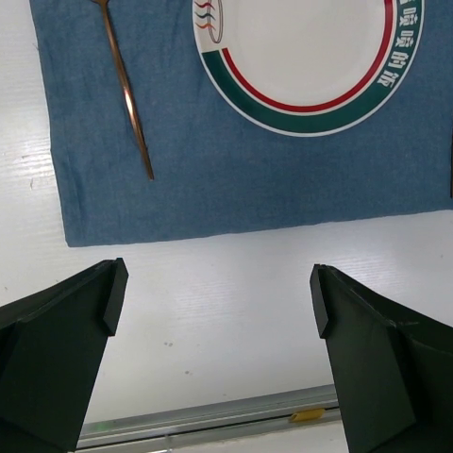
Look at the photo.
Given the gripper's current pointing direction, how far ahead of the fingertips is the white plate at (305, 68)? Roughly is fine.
It's 247 mm.
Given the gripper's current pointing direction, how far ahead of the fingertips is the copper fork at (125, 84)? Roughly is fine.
It's 227 mm.
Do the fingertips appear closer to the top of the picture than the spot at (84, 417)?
Yes.
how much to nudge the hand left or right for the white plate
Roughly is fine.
It's 71 mm right.
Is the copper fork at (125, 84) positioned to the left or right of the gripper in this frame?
Left, no doubt.
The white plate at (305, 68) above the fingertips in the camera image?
Yes.
